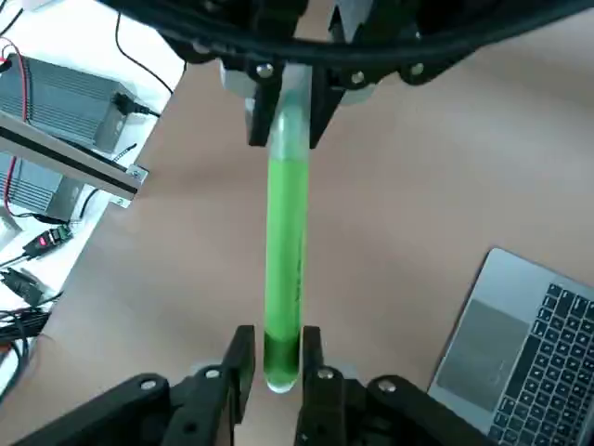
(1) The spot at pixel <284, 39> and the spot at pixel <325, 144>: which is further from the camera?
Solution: the spot at pixel <325, 144>
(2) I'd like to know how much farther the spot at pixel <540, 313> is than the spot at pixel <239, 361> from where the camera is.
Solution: 39.8 centimetres
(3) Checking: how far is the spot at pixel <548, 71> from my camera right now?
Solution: 57.2 centimetres
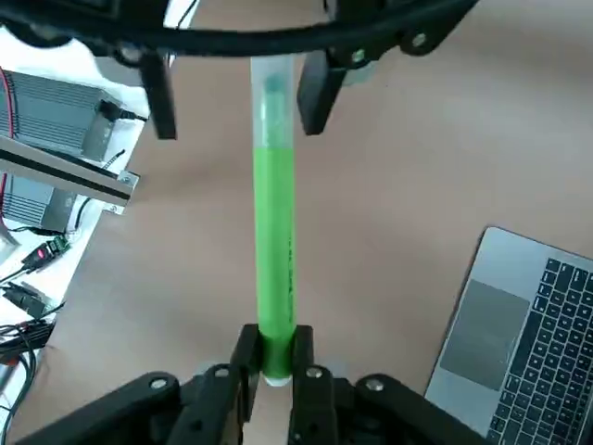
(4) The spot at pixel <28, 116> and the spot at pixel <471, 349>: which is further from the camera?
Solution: the spot at pixel <28, 116>
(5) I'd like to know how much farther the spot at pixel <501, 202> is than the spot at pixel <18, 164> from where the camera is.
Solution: 12.0 centimetres
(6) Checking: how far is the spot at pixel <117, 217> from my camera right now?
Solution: 63.8 centimetres
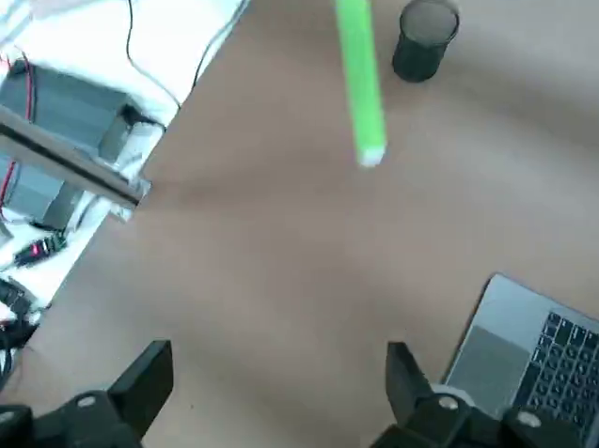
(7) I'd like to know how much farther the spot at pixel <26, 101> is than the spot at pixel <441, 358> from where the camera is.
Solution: 10.0 centimetres
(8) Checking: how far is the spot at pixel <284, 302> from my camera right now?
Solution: 57.0 centimetres
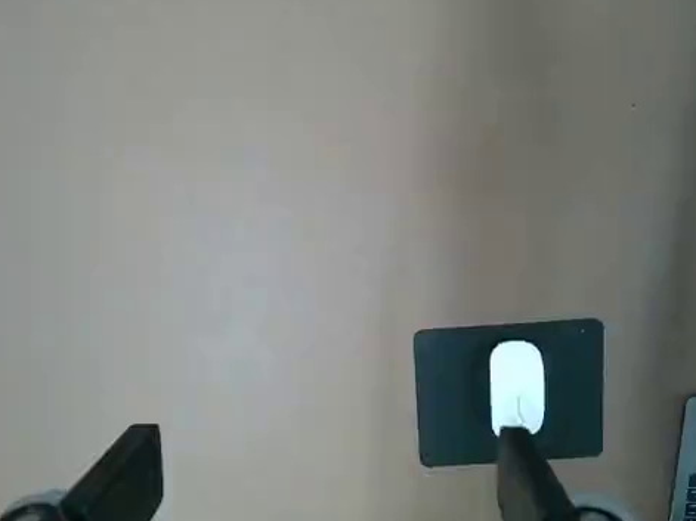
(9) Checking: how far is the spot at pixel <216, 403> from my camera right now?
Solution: 64.6 centimetres
